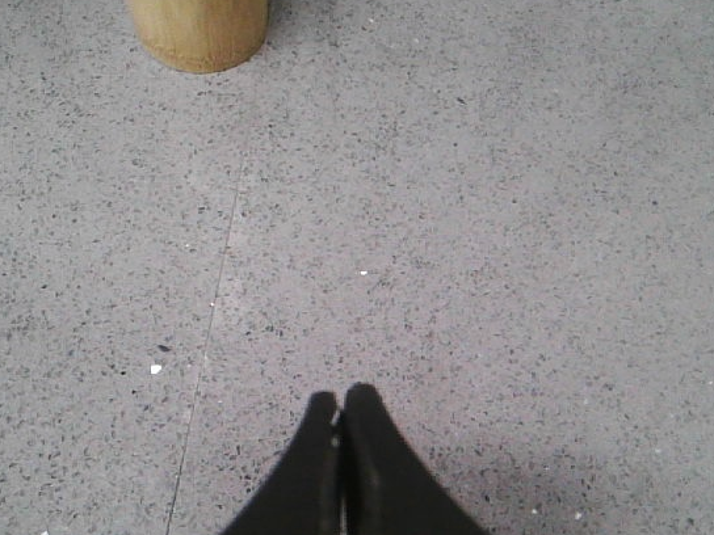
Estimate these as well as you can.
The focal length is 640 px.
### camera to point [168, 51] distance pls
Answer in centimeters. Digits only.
36.5

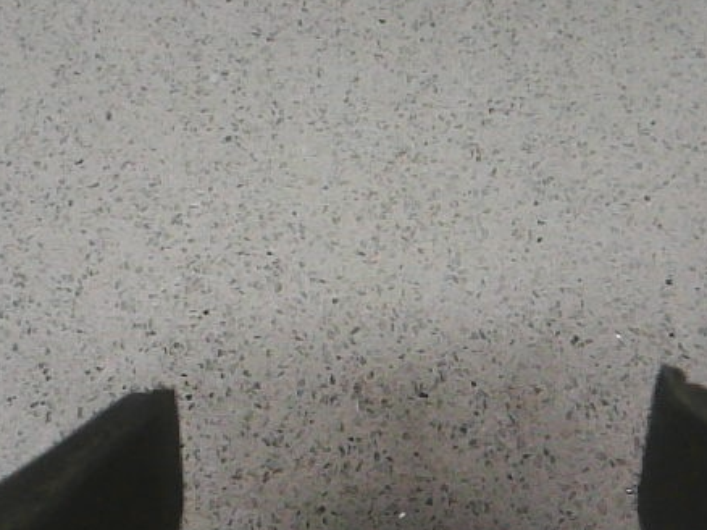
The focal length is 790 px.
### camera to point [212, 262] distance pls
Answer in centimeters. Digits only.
29.4

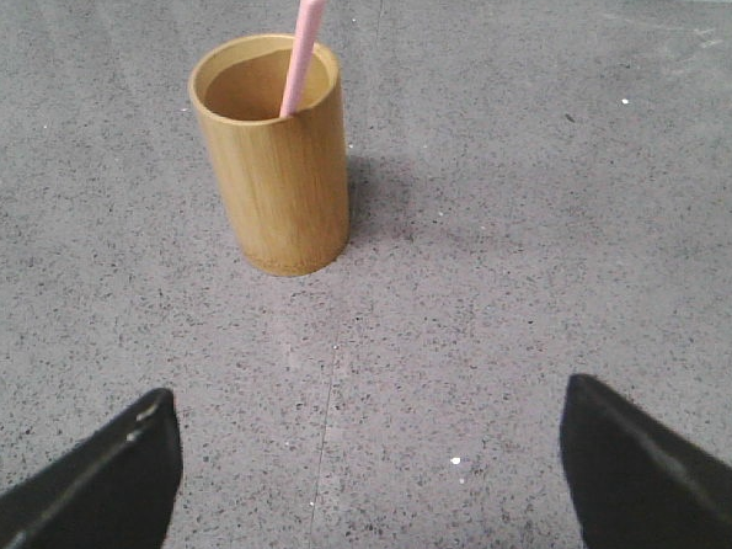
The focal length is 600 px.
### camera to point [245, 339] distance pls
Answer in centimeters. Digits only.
37.4

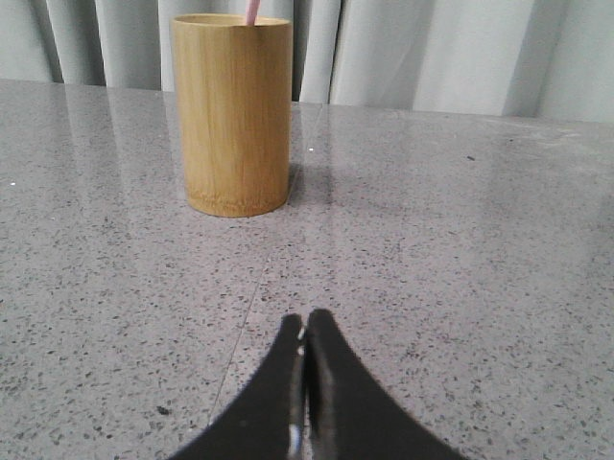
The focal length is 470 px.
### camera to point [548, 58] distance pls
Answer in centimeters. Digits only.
63.0

